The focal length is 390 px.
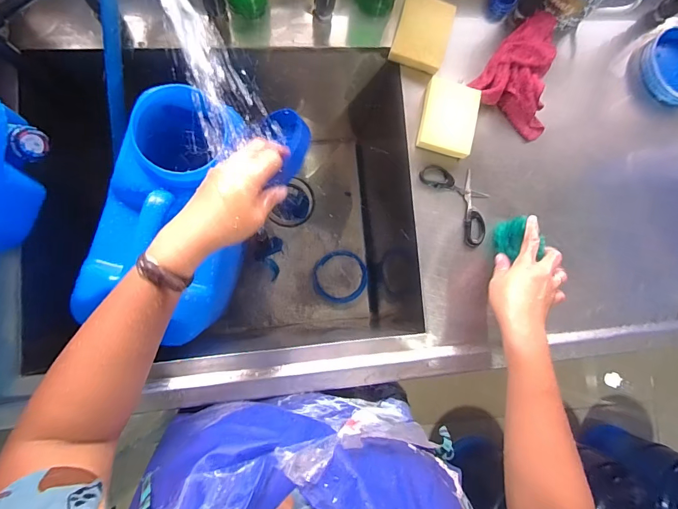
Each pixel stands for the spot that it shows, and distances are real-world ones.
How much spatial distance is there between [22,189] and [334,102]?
2.045 feet

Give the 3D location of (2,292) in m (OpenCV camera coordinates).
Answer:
(-0.423, 0.048, 0.488)

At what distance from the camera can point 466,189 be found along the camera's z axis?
1.861ft

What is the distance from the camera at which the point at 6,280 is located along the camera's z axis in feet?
1.608

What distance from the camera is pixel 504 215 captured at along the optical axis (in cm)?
58.6

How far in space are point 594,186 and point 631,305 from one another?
19.2cm

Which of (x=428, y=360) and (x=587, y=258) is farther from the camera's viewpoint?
(x=587, y=258)

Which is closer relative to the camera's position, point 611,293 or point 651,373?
point 611,293

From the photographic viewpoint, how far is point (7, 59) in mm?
507

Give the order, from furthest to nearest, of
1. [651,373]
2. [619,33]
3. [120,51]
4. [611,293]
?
[651,373] > [619,33] > [611,293] > [120,51]

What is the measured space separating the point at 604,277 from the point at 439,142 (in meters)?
0.331

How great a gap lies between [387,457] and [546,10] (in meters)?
0.664

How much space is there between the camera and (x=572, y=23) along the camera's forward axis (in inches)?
23.40

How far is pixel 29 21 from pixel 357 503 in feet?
2.218

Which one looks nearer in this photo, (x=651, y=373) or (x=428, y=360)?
(x=428, y=360)

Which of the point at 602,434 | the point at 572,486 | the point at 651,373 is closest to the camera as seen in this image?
the point at 572,486

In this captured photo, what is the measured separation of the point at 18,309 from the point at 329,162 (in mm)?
634

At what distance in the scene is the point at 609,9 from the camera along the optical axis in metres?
0.572

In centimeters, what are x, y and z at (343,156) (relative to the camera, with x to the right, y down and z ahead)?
(1.1, -22.9, 90.5)

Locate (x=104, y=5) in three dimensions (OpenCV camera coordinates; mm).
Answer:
(-297, -314, 490)

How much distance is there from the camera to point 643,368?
1549 millimetres

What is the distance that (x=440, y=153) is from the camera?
0.568m

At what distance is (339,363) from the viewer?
0.537m
